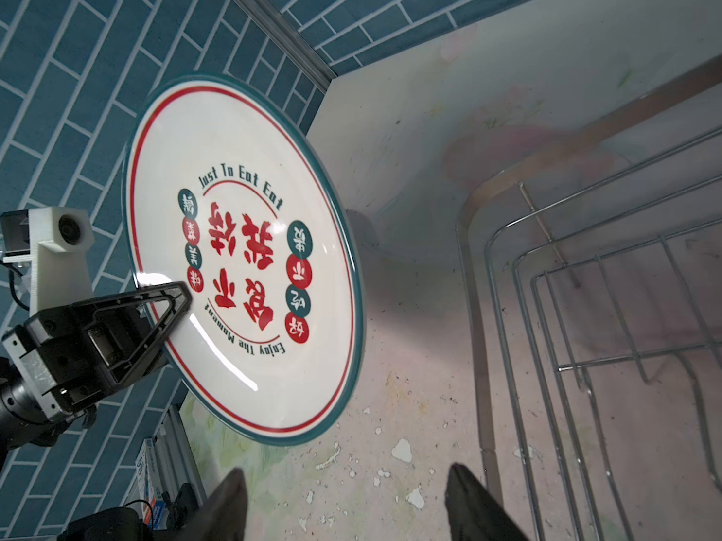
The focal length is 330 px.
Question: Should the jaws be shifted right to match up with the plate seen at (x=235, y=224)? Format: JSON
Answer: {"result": false}

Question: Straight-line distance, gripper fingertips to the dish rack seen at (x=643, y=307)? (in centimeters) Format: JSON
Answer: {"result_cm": 22.7}

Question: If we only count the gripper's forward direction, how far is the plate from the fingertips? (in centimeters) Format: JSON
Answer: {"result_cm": 11.3}

